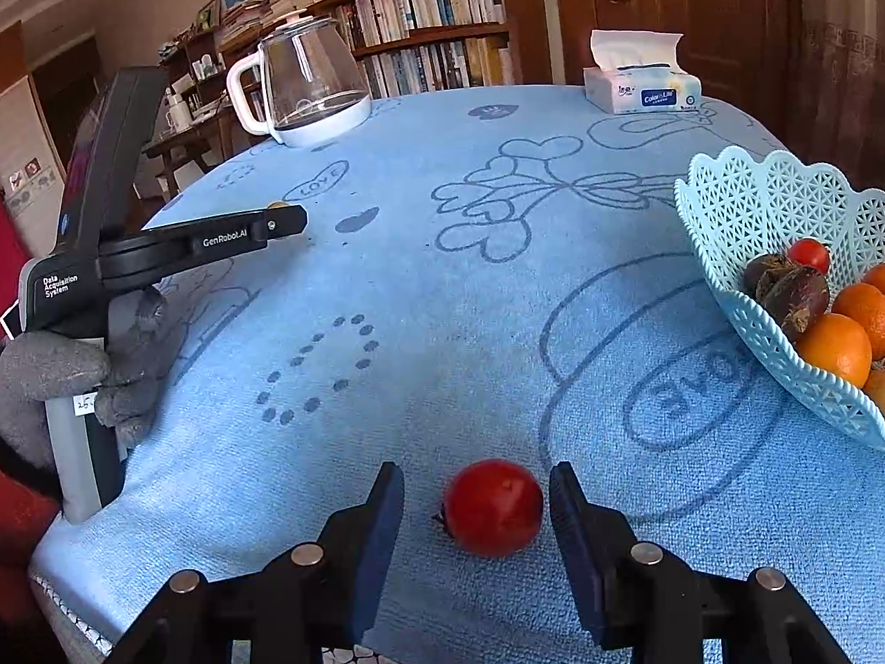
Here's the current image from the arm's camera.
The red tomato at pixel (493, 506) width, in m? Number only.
0.029
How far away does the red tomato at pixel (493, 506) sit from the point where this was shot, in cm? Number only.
11.0
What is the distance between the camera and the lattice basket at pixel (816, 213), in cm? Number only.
19.0
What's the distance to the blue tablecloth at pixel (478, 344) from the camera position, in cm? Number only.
19.1
